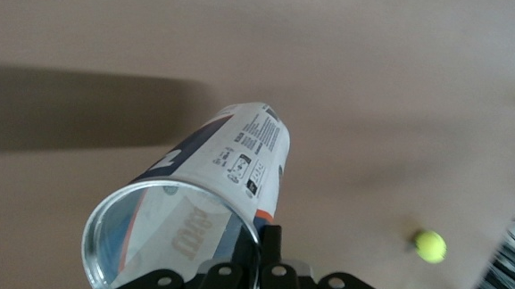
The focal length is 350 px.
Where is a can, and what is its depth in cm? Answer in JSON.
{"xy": [201, 206], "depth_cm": 21.3}
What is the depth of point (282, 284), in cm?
11.2
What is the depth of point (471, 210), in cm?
94.8
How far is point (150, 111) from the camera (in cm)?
35.5
